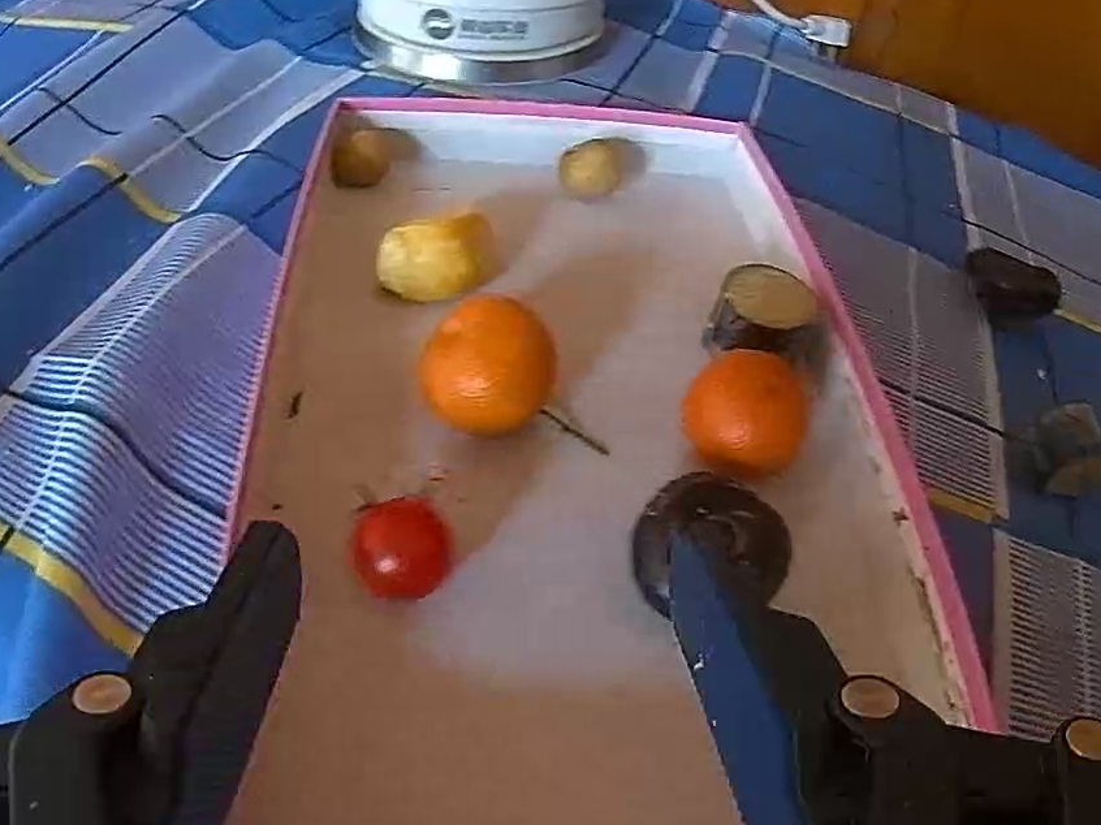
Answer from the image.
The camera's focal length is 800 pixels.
I need to know whether the red tomato at (401, 549) is too wide for fingers that open to 10mm. Is it? yes
The yellow fruit at (434, 256) won't move. To reach it, does the red tomato at (401, 549) go up or down in the image? up
From the pink-rimmed tray at (276, 385) to the red tomato at (401, 549): what is the 3D move in camera-relative left/right, up/down and forward/back? Give it in mm. 42mm to the right, 39mm down, 41mm back
